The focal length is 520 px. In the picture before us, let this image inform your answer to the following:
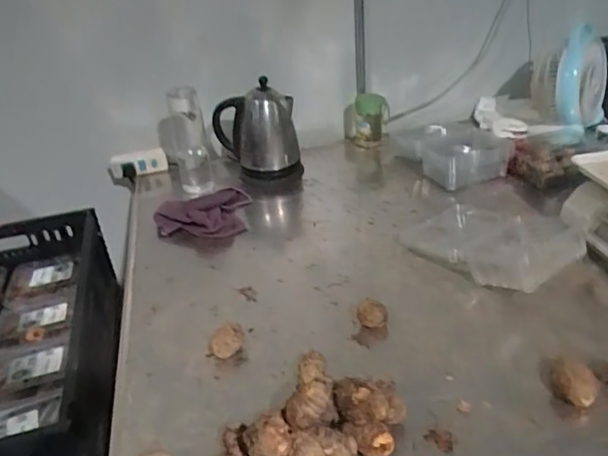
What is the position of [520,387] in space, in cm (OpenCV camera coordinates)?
(27.6, 20.3, 65.9)

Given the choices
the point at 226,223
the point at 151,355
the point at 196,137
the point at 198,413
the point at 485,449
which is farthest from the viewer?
the point at 196,137

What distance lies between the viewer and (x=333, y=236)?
1.005 meters

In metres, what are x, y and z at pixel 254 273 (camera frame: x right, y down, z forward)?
(-0.087, 0.081, 0.921)

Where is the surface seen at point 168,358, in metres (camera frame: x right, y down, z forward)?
(-0.199, 0.192, 0.760)

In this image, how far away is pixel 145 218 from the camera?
124.6cm

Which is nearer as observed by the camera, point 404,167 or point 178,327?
point 178,327

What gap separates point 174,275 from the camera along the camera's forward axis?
0.944 meters

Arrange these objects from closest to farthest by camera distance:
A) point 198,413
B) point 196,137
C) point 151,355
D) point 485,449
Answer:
point 485,449, point 198,413, point 151,355, point 196,137

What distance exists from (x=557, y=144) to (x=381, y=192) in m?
0.394

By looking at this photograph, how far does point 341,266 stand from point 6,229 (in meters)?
0.702

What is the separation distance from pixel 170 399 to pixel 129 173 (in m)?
0.712

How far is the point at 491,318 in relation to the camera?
77.7cm

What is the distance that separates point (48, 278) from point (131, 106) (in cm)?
44.5

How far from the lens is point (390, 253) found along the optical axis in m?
0.935

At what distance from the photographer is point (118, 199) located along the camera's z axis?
1266mm

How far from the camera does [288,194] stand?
3.765ft

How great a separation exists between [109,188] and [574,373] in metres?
1.058

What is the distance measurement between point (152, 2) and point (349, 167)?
1.910 feet

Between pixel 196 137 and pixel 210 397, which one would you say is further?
pixel 196 137

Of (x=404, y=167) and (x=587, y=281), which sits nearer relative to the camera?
(x=587, y=281)

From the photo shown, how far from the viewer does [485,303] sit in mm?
808

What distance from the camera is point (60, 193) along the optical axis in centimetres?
125.2
